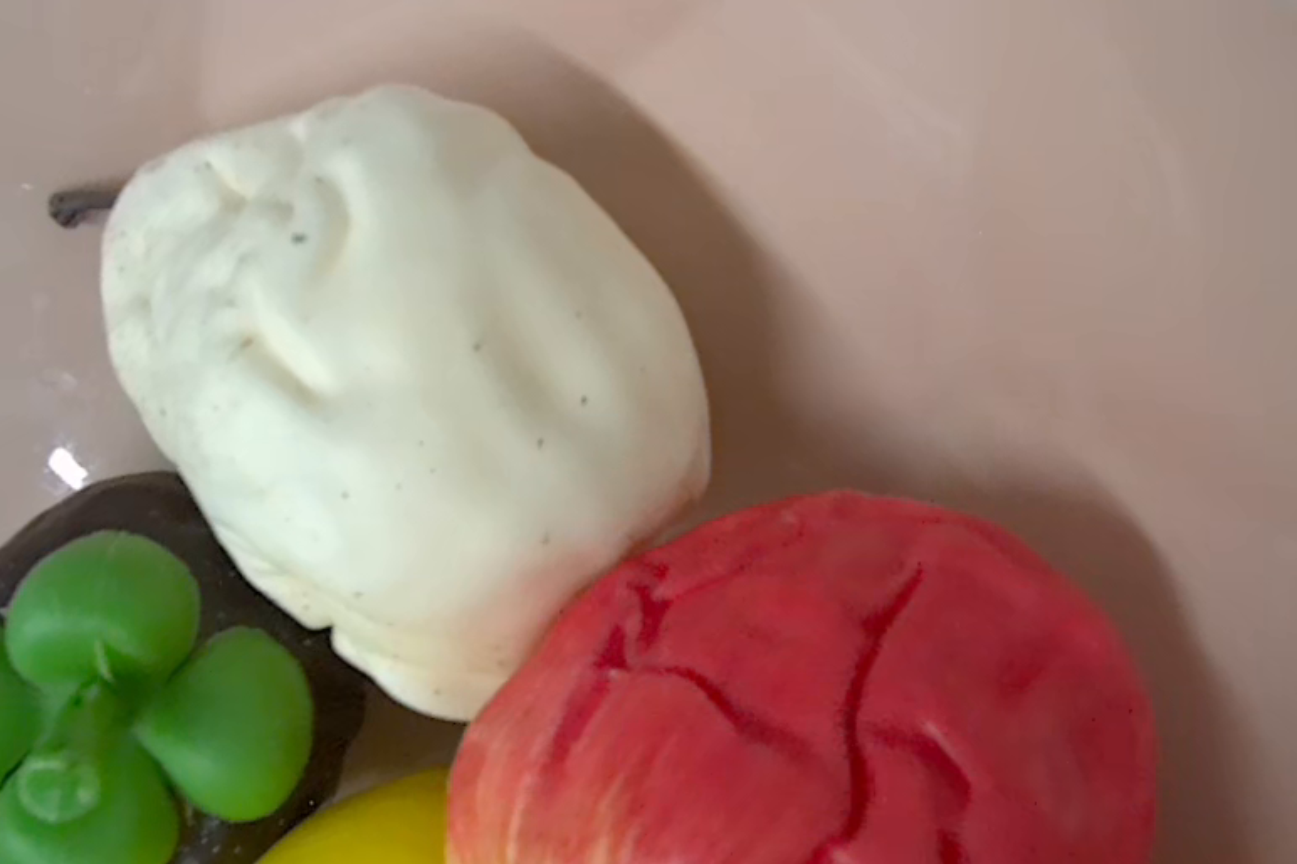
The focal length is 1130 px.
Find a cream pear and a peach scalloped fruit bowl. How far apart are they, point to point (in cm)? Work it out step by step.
Cream pear: pixel (405, 375), depth ≈ 12.0 cm
Peach scalloped fruit bowl: pixel (1069, 199), depth ≈ 12.5 cm
Gap across the image ≈ 7.5 cm
Depth gap = 12.5 - 12.0 = 0.5 cm
Straight-line distance = √(gap across the image² + depth gap²) = √(7.5² + 0.5²) = 7.5 cm
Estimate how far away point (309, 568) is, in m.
0.12
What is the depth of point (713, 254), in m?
0.16
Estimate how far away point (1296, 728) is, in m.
0.12
